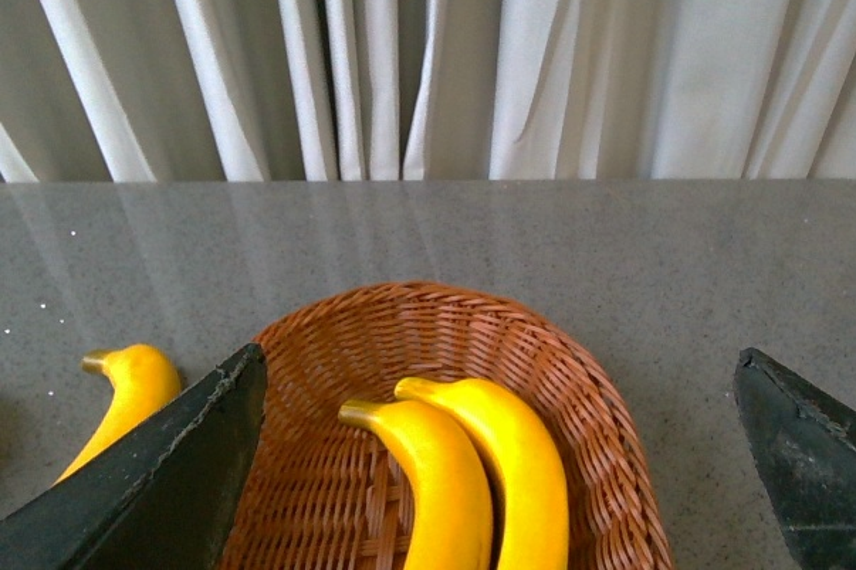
Q1. In the approach direction, what's the distance between the fingertips and the banana basket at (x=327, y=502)?
A1. 12.3 cm

Q2. Identify whether the banana basket is left or right of the gripper in the image.
A2. left

Q3. How far do you have to raise or lower the gripper, in its own frame, to point straight at the banana basket?
A3. down 21.9 cm

